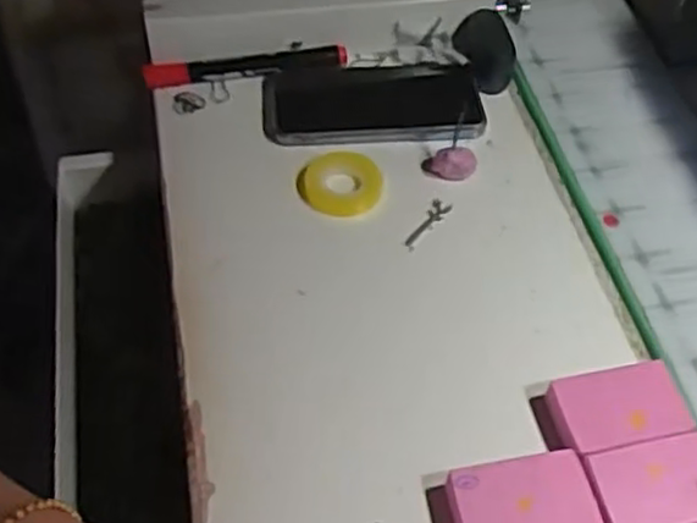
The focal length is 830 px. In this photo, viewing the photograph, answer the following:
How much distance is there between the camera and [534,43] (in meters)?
0.639

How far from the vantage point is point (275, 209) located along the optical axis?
53.7cm

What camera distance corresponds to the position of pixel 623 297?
49.4 cm

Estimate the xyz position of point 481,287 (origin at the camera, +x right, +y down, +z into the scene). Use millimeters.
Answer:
(80, 16, 498)

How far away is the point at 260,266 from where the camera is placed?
501 millimetres

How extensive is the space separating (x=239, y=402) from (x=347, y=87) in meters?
0.273

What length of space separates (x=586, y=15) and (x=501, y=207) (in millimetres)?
226

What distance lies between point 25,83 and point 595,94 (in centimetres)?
62.3

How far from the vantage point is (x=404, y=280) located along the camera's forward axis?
19.69 inches

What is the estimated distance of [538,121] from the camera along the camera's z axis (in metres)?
0.589

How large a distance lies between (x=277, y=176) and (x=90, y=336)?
0.566 ft

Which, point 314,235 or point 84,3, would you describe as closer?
point 314,235

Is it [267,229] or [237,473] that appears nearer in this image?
[237,473]

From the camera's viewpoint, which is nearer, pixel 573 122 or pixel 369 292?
pixel 369 292

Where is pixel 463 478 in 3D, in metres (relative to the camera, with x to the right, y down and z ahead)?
(0.056, 0.105, 0.402)

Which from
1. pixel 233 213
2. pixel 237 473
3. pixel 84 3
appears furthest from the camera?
pixel 84 3

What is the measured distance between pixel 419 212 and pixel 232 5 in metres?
0.209

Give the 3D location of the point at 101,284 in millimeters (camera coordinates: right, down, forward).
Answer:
(-175, 16, 603)

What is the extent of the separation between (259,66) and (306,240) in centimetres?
15.9

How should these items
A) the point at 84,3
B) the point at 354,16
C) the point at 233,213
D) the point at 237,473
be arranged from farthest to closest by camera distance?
the point at 84,3 → the point at 354,16 → the point at 233,213 → the point at 237,473

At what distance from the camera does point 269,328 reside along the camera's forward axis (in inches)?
18.75

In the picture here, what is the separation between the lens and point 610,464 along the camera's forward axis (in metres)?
0.407

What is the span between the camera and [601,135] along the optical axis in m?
0.568
